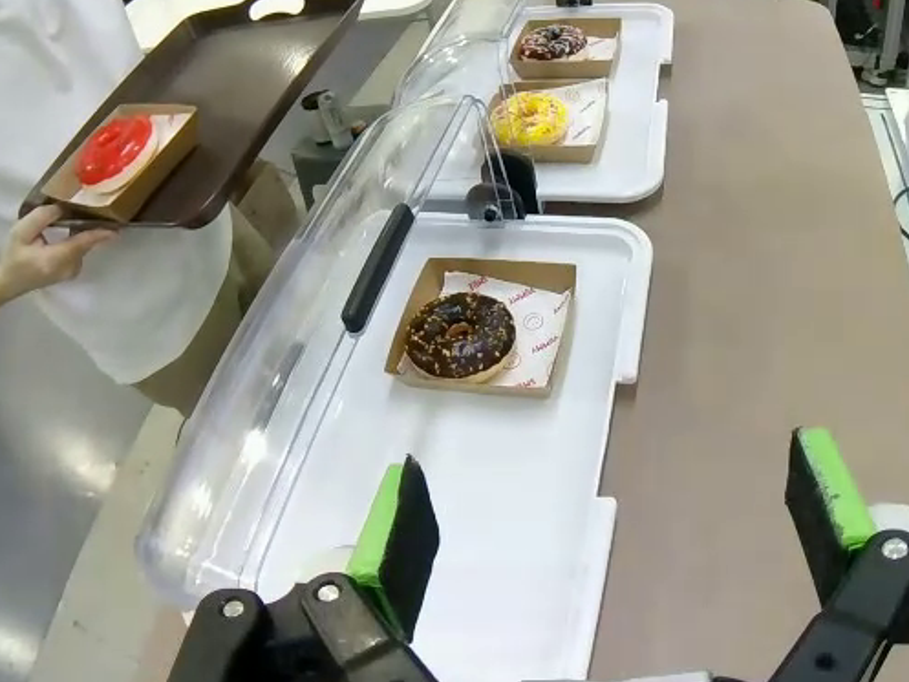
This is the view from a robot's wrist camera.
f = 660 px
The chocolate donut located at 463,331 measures 9 centimeters across.
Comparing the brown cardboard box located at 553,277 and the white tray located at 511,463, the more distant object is the brown cardboard box.
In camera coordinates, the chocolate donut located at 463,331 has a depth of 55 centimeters.
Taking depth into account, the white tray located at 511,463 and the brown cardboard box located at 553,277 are 18 centimeters apart.
